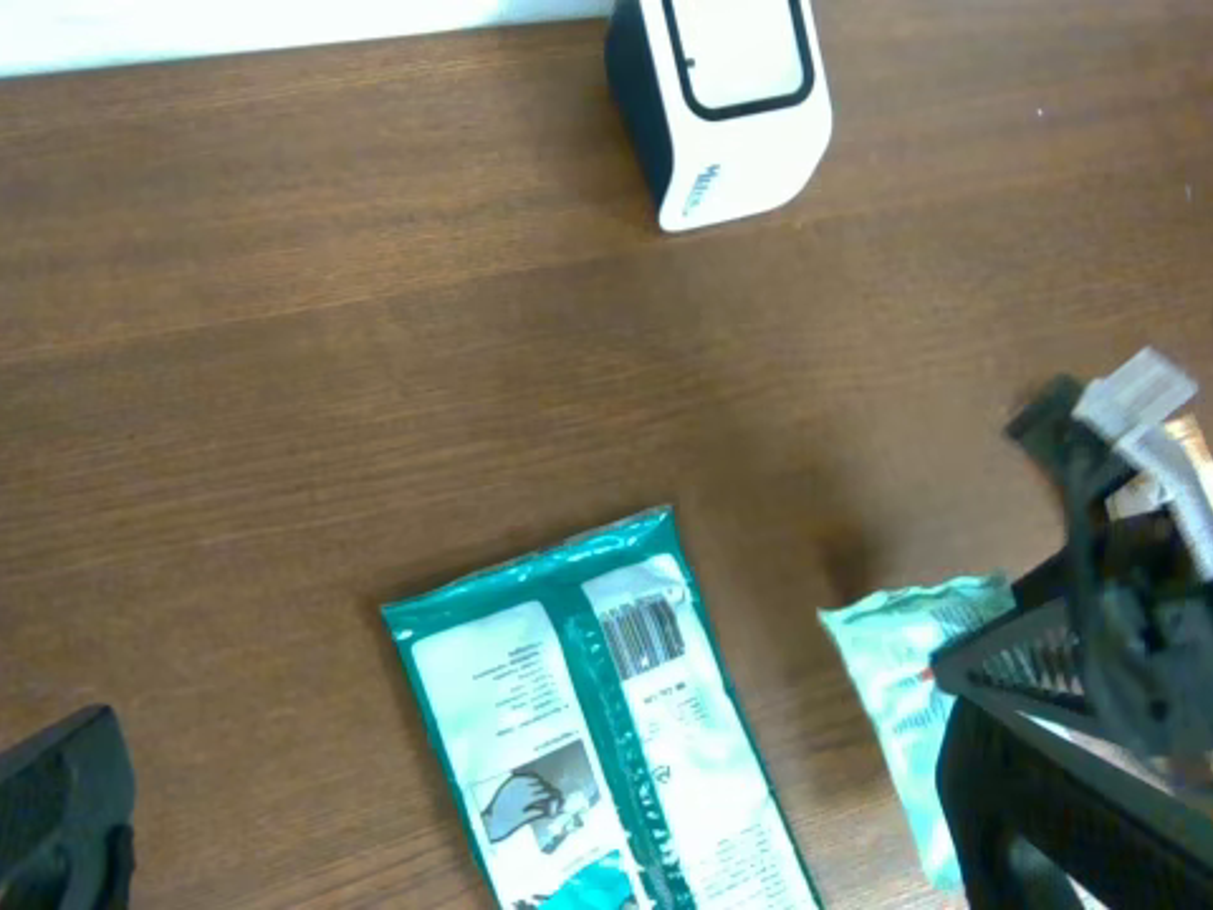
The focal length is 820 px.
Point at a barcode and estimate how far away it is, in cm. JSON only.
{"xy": [643, 628], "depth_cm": 36.8}
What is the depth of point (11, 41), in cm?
38.8
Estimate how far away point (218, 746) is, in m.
0.340
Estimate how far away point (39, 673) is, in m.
0.335
